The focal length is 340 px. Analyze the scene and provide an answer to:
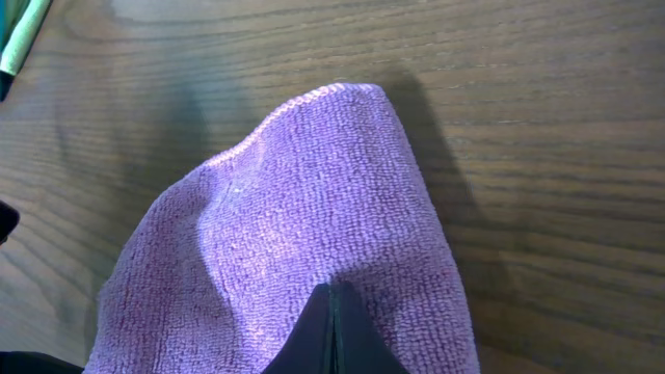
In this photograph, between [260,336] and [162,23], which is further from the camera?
[162,23]

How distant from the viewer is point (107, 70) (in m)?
0.265

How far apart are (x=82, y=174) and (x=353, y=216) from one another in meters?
0.235

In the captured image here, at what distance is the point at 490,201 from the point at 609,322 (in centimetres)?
4.7

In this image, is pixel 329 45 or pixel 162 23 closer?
pixel 329 45

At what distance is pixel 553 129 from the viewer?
0.114 metres

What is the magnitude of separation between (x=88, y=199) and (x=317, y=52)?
18.9cm

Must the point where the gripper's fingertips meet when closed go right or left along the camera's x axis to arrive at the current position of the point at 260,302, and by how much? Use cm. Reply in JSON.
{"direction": "left", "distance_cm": 2.5}

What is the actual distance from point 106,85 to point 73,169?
69mm

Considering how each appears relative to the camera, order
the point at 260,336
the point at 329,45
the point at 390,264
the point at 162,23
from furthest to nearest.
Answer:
the point at 162,23
the point at 329,45
the point at 260,336
the point at 390,264

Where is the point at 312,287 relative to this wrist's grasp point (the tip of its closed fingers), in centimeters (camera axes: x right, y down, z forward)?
(-0.5, -0.2, 1.3)

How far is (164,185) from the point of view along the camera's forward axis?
0.649 feet

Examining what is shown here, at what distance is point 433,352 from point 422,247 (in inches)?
1.10

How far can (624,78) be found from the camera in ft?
0.355

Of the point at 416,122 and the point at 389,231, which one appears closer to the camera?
the point at 389,231

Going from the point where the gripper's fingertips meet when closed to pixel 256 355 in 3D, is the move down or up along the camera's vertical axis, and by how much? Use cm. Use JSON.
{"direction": "down", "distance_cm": 2.7}

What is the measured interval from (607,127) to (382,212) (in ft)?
0.256

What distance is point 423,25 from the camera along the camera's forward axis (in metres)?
0.147

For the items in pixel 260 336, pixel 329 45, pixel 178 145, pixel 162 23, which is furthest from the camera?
pixel 162 23

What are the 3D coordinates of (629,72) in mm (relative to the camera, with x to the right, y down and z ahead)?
(97, -37, 108)

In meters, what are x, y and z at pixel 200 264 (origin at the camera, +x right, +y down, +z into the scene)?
(-0.055, 0.034, 0.143)

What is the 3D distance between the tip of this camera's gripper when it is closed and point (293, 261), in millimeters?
25

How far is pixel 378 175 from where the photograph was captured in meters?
0.107

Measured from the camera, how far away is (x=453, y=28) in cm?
14.0

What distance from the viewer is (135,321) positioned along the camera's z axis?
0.143 metres

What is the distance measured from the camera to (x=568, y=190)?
10.8cm

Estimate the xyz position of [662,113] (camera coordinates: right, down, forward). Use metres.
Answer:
(0.101, -0.022, 0.102)
